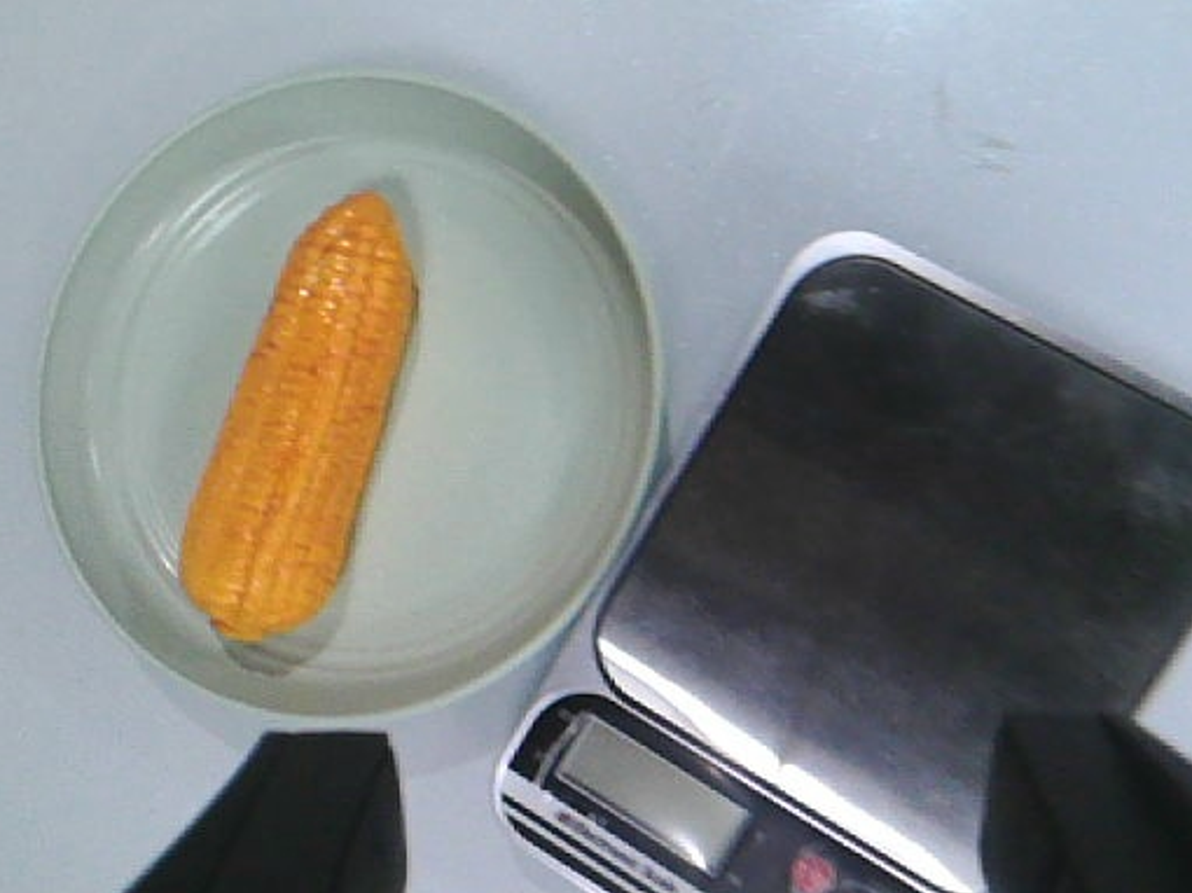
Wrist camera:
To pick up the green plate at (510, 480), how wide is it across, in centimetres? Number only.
19.1
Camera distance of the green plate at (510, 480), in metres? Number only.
0.356
